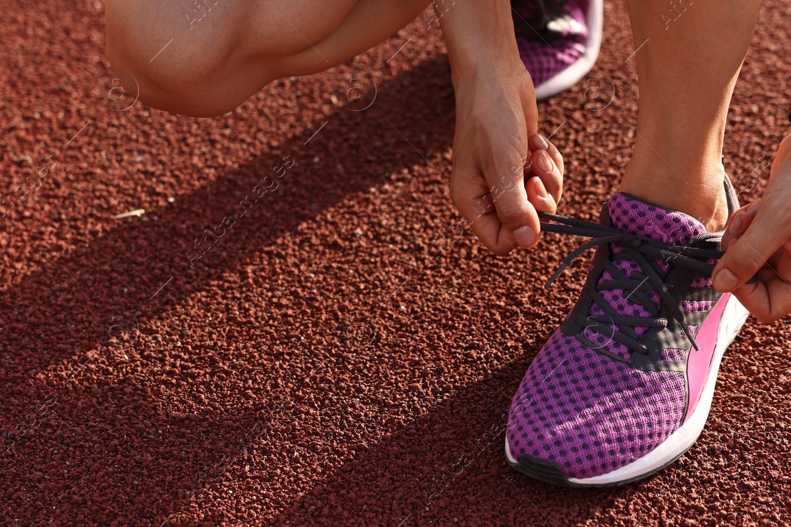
### please estimate depth for the purple sneaker at (627, 350)
[cm]
69.1

### Could you tell me the width of the purple sneaker at (627, 350), in cm?
10.5

